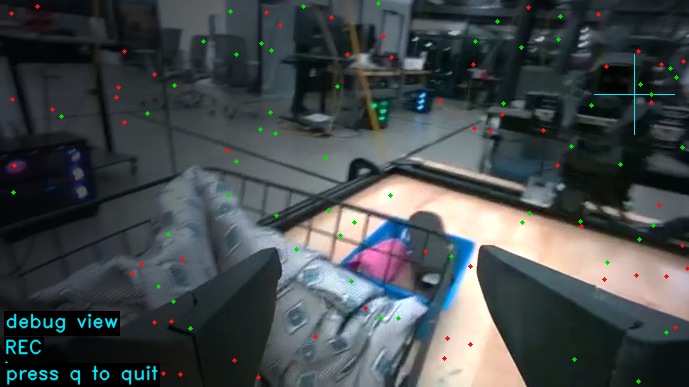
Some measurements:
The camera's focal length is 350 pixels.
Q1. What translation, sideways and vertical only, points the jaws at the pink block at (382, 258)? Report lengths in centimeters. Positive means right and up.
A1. (+2.6, -13.0)

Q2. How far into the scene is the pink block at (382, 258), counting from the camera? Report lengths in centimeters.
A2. 36.7

